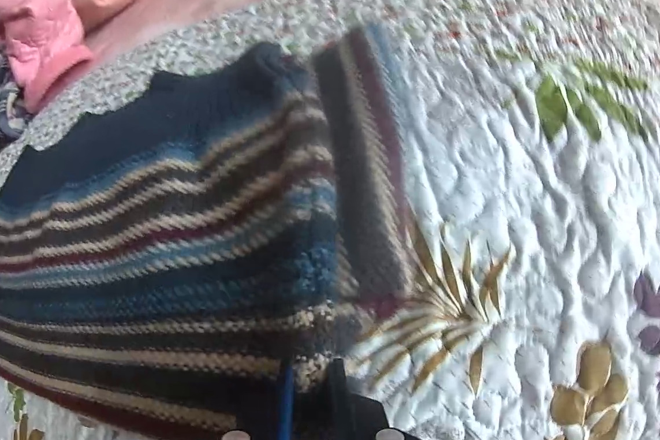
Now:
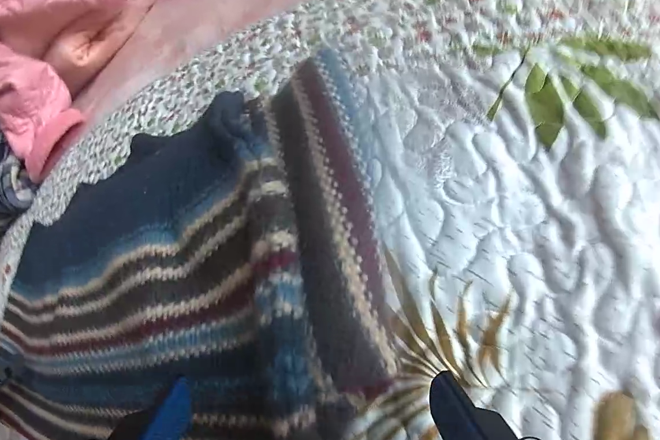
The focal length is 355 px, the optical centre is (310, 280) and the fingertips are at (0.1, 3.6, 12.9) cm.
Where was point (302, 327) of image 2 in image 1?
[335, 229]
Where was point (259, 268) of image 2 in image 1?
[297, 172]
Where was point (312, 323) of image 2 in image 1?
[343, 231]
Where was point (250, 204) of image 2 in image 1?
[291, 125]
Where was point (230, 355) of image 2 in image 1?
[244, 262]
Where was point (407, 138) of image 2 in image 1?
[431, 111]
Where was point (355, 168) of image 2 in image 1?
[393, 117]
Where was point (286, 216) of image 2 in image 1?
[326, 138]
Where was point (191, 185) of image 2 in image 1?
[225, 110]
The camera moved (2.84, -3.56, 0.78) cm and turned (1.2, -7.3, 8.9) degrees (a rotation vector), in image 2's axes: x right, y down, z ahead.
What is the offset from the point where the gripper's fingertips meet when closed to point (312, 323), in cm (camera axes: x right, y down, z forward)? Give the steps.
Match in image 1: (343, 231)
Lens distortion: small
Without the rotation = (343, 231) rotated by (-1.2, 7.3, -8.9) degrees = (381, 230)
Parallax in y = 230 - 323 = -93 px
Pixels from centre = 230 - 280 = -50 px
Depth = (focal length × move down - pixels from centre × move ahead) / parallax = (355 × (-3.56) - (-50) × 0.78) / (-93) = (-1263.8 - (-39)) / (-93) = -1224.8 / (-93) = 13.2 cm
Right of the camera = (x - centre x) × depth / focal length = (312 - 310) × 13.2 / 355 = 0.1 cm
Down from the camera = (y - centre y) × depth / focal length = (323 - 280) × 13.2 / 355 = 1.6 cm
From the fingertips = (right, down, depth) - fingertips = (0.1, 1.6, 13.2) - (0.1, 3.6, 12.9) = (0.0, -2.0, 0.3) cm
If I closed now, would that point be between the fingertips? no
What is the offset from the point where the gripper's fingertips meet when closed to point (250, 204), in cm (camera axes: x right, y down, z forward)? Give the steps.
Match in image 1: (291, 125)
Lens distortion: small
Without the rotation = (291, 125) rotated by (-1.2, 7.3, -8.9) degrees = (313, 135)
Parallax in y = 135 - 204 = -69 px
Pixels from centre = 135 - 280 = -145 px
Depth = (focal length × move down - pixels from centre × move ahead) / parallax = (355 × (-3.56) - (-145) × 0.78) / (-69) = (-1263.8 - (-113.1)) / (-69) = -1150.7 / (-69) = 16.7 cm
Right of the camera = (x - centre x) × depth / focal length = (250 - 310) × 16.7 / 355 = -2.8 cm
Down from the camera = (y - centre y) × depth / focal length = (204 - 280) × 16.7 / 355 = -3.6 cm
From the fingertips = (right, down, depth) - fingertips = (-2.8, -3.6, 16.7) - (0.1, 3.6, 12.9) = (-2.9, -7.2, 3.8) cm
If I closed now, would that point be between the fingertips? no
